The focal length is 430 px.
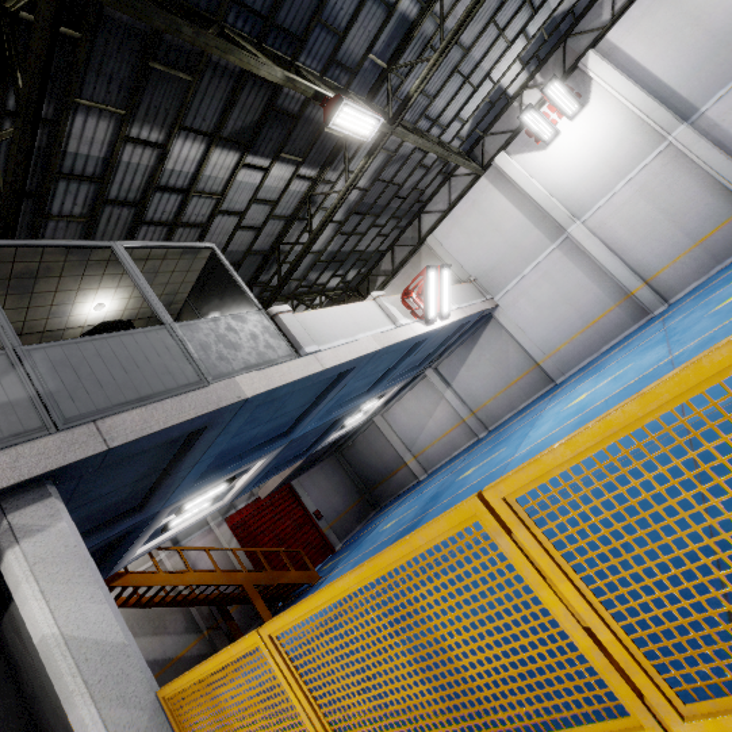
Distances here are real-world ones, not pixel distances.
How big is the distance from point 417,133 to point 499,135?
5272 mm

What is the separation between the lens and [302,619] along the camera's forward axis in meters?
2.67

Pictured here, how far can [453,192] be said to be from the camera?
17.7m

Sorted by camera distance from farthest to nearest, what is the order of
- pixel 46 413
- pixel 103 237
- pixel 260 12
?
1. pixel 103 237
2. pixel 260 12
3. pixel 46 413

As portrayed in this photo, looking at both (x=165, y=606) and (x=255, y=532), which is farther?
(x=255, y=532)

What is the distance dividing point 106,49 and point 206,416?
5.82 metres

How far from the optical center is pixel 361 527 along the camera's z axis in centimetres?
2193

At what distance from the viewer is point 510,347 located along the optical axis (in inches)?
712

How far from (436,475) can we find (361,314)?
10782mm

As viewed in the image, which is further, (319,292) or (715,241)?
(319,292)

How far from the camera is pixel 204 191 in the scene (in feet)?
32.3

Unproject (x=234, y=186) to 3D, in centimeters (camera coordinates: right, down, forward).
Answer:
(-325, -444, 1035)

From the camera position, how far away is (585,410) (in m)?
9.77

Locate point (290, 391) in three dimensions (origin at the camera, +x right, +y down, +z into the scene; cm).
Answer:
(-138, 45, 779)

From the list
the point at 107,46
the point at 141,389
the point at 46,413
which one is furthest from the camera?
the point at 107,46

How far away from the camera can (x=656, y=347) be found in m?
10.4

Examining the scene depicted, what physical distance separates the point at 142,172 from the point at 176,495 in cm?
652

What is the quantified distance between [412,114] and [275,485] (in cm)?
1506

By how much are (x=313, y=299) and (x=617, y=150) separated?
12446 millimetres

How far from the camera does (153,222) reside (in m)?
9.53

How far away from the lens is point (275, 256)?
1418 cm

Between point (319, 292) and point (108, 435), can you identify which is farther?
point (319, 292)

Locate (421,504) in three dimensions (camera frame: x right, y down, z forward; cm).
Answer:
(181, 454, 1466)
